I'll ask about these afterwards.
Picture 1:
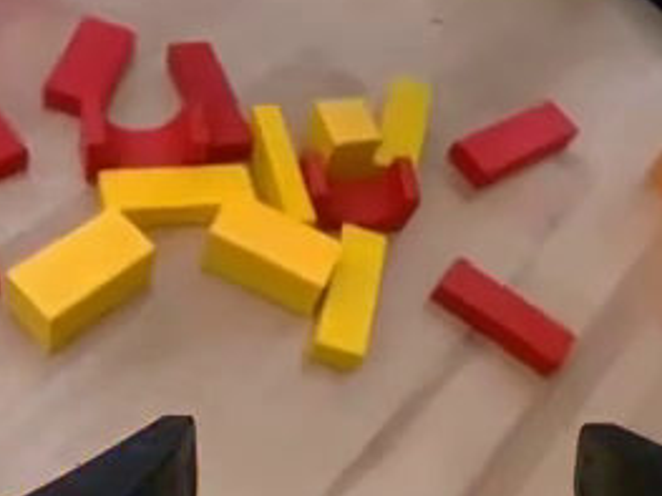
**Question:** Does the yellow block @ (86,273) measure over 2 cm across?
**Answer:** yes

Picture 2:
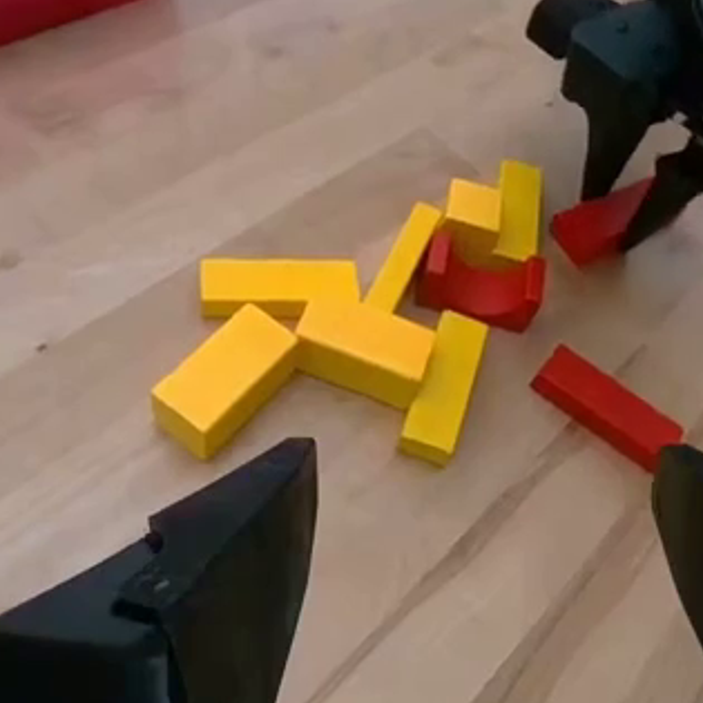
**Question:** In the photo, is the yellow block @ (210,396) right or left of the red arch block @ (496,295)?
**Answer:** left

